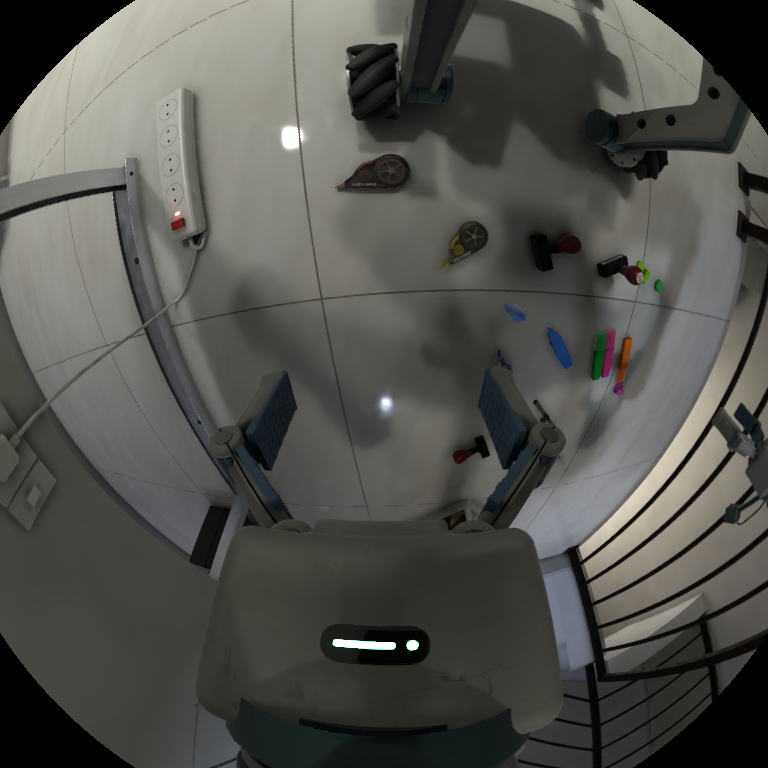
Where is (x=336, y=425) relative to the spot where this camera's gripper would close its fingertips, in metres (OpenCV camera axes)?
(-0.099, 0.084, 0.421)

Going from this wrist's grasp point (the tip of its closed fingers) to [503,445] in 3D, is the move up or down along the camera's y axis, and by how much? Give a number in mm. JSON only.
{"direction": "down", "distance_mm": 24}

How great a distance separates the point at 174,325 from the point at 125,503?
1.49m

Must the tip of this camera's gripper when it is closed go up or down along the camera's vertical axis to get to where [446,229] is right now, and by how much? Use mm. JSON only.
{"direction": "up", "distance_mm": 219}

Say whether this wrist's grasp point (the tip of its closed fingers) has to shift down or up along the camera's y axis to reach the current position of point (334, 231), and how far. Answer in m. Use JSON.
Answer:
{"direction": "up", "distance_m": 0.217}

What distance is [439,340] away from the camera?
443 mm

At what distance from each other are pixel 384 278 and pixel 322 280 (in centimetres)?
9.3

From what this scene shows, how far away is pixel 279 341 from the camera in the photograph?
44.6 cm

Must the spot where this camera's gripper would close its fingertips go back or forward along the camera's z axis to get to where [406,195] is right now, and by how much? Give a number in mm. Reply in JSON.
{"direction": "forward", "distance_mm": 177}

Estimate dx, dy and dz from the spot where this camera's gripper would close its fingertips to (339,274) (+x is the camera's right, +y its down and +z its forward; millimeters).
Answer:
(-67, -163, 245)

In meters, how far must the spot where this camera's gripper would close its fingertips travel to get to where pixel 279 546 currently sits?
0.10

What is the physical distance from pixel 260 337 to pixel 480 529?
46.4cm

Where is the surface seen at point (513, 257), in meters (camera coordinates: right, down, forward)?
(0.196, -0.192, 0.356)

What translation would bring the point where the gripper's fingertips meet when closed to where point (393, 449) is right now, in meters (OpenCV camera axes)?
(0.020, 0.143, 0.461)

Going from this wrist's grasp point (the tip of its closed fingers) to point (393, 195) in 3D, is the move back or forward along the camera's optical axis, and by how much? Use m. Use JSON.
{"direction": "forward", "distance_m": 0.177}

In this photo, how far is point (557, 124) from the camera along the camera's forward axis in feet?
0.71

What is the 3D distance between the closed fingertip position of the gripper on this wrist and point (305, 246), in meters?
0.32

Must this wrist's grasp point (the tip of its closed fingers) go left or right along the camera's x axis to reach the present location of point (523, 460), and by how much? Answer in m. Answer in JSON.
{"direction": "right", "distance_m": 0.045}

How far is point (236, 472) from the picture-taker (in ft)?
0.29

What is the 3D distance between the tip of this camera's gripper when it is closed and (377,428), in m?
0.43
